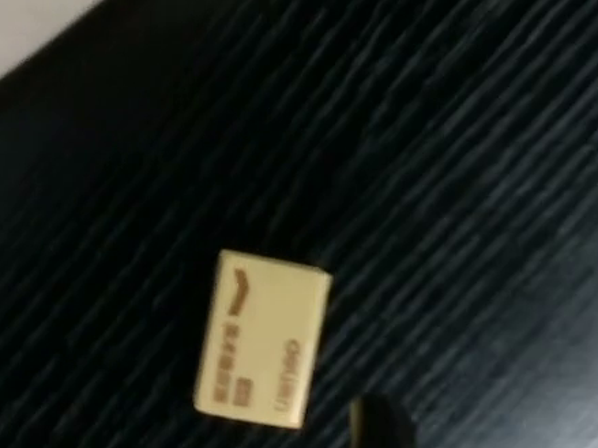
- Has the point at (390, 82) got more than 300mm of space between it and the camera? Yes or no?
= no
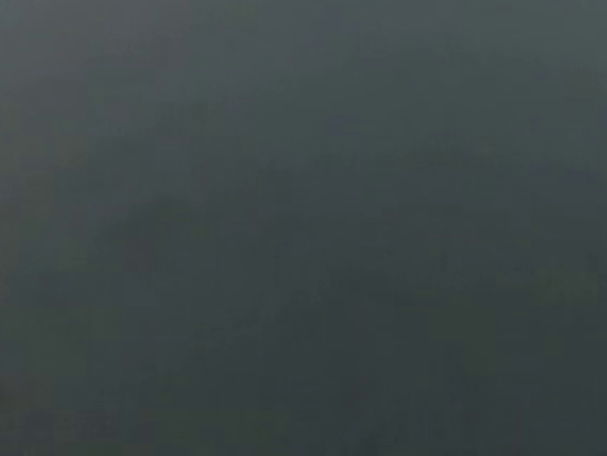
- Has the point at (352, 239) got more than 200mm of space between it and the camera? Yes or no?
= yes
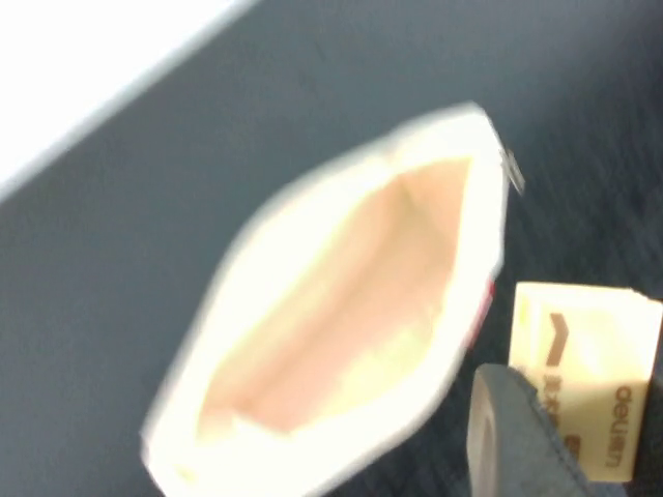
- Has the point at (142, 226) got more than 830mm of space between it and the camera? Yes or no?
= no
